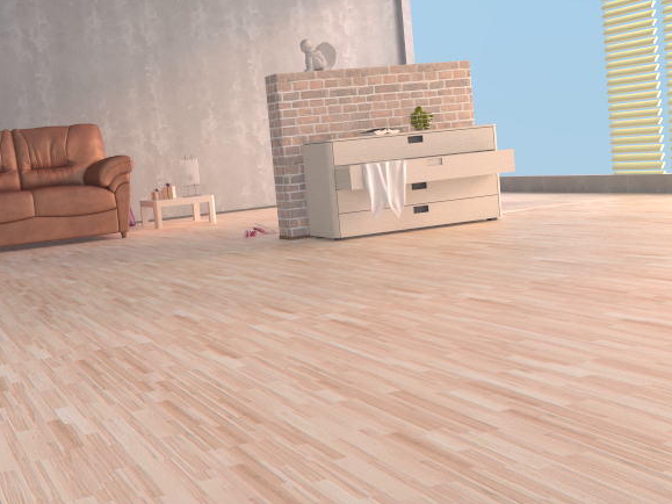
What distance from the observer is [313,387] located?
253 cm

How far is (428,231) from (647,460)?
4.53 metres

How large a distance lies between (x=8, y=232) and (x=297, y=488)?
20.9ft

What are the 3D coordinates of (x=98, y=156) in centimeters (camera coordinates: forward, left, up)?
(863, 202, 82)

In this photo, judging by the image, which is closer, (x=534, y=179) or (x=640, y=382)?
(x=640, y=382)

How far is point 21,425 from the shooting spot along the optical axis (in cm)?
237

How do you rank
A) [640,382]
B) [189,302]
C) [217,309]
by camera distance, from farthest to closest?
[189,302]
[217,309]
[640,382]

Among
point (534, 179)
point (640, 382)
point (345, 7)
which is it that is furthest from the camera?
point (345, 7)

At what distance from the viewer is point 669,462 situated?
179 centimetres

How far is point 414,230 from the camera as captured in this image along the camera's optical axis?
21.2 ft

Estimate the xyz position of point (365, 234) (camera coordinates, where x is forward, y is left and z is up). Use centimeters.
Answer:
(628, -17, 11)

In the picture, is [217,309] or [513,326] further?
[217,309]

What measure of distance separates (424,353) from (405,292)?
1141mm

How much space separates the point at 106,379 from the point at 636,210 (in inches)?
175

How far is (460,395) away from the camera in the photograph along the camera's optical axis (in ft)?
7.67

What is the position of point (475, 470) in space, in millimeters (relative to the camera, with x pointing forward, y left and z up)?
(1816, -240, -380)

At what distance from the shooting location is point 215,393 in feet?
8.35

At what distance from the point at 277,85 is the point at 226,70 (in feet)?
12.4

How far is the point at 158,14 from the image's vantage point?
980 centimetres

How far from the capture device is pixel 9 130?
845 cm

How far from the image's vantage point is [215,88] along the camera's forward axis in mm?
10084

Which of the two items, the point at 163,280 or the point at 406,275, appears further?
the point at 163,280

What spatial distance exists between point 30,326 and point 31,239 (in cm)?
406
